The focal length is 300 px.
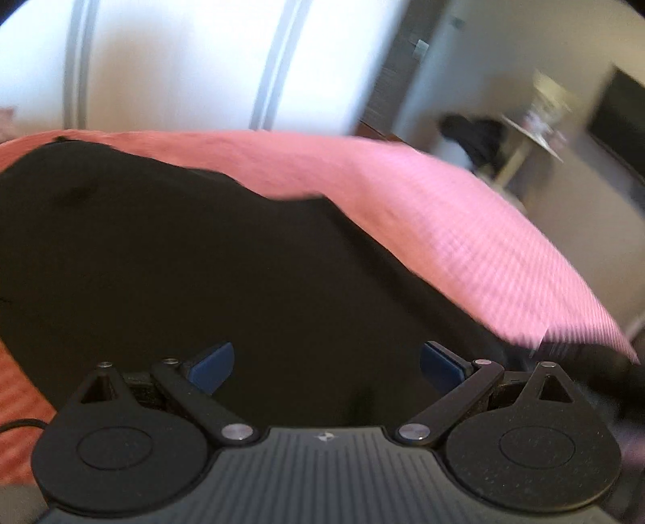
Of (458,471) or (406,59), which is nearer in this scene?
(458,471)

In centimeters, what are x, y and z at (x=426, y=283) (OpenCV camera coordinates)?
(10.1, 0.9, 29.7)

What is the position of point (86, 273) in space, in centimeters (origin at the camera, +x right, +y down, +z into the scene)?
(-17.9, -0.1, 17.1)

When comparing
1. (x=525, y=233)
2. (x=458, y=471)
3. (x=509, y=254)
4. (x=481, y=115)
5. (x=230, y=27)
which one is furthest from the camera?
(x=481, y=115)

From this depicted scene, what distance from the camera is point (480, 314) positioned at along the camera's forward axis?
30.4 cm

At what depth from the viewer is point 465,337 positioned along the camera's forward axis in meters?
0.264

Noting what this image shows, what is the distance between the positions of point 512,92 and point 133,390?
7.692 ft

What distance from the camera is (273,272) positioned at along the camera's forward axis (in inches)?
9.62

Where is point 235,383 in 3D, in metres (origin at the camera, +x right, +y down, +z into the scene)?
(-0.057, 0.067, 0.172)

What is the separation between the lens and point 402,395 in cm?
20.3

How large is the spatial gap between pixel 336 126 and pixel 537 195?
4.527 feet

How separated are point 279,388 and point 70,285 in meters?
0.171

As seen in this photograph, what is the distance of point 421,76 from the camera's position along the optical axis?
207.2 centimetres

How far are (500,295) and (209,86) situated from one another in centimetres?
114.6

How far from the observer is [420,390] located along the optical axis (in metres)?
0.210

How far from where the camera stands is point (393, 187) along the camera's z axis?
48.9 cm

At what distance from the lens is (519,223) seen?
612 mm

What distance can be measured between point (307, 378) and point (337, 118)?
140.1 cm

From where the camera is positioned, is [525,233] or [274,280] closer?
[274,280]

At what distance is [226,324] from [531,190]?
6.849ft

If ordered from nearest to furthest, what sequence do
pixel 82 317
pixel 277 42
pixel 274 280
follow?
1. pixel 82 317
2. pixel 274 280
3. pixel 277 42

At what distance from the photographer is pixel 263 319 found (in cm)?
21.2

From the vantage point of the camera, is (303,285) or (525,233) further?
(525,233)
